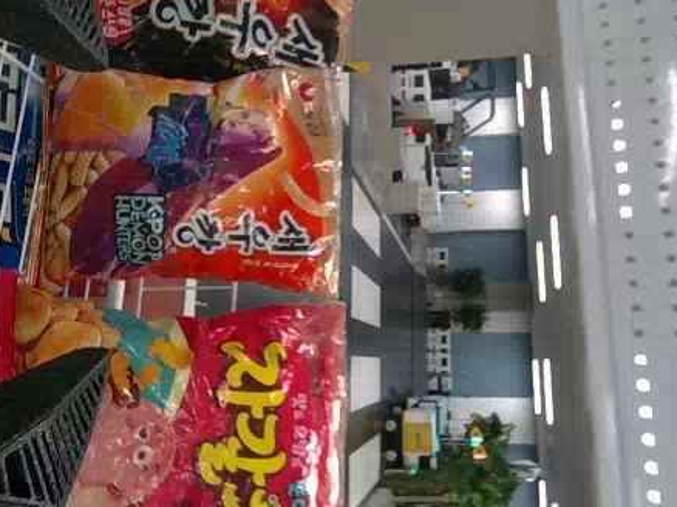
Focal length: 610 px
So how far away from us is point (x=19, y=331) in this picture?
Answer:
Approx. 0.351 meters.
Please tell me whether point (x=251, y=74) or point (x=57, y=308) is farther from the camera.
Answer:
Point (x=251, y=74).
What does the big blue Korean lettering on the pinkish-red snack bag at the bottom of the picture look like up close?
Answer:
It's yellow, not blue.
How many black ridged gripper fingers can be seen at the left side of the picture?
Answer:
Two
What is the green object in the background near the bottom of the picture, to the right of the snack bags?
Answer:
It is a leafy green plant.
the leafy plant @ (x=475, y=472) vs point (x=673, y=484), which is further away
Answer:
The leafy plant @ (x=475, y=472).
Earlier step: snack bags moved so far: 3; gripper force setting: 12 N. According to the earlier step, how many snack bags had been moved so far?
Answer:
3 bags
